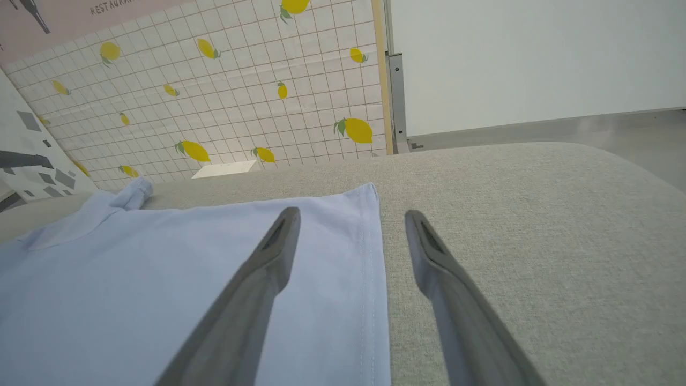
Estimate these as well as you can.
<question>What depth does the camera see the spot at column 584, row 247 at? No need to be exact.</question>
<answer>18 centimeters</answer>
<question>Distance from the spot at column 435, row 262 to the spot at column 110, row 163? No need to be exact.</question>
<answer>135 centimeters</answer>
<question>I'm wondering how far the spot at column 584, row 247 is from the spot at column 231, row 304. No need to be exact.</question>
<answer>23 centimeters</answer>
<question>Quick sanity check: the spot at column 110, row 163 more than 70 centimeters out from the camera?</question>
<answer>Yes</answer>
